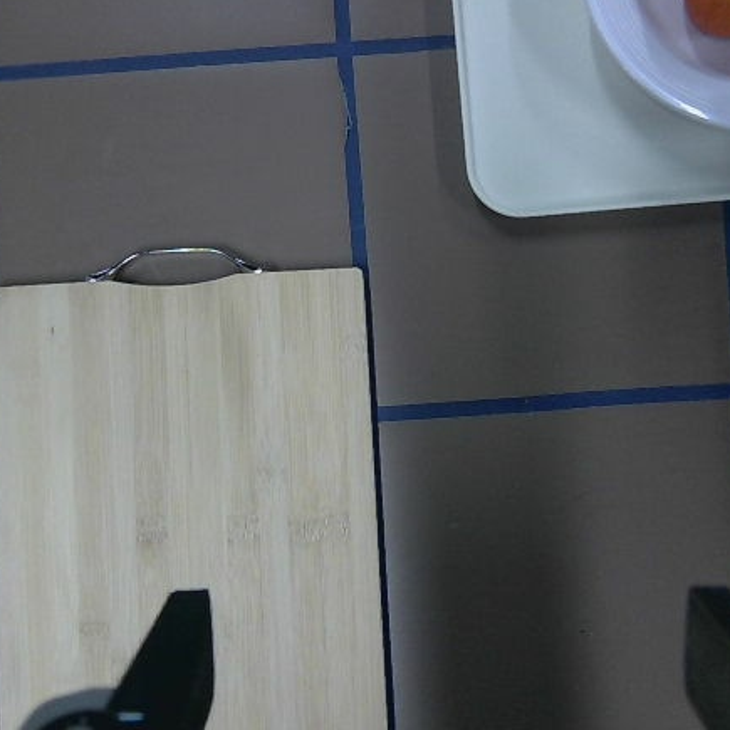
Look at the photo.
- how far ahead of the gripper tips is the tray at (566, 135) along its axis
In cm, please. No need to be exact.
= 36
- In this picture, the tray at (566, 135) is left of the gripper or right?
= right
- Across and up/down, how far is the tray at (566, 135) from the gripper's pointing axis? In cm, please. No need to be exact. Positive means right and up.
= 10, 14
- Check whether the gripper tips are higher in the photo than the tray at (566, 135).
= no
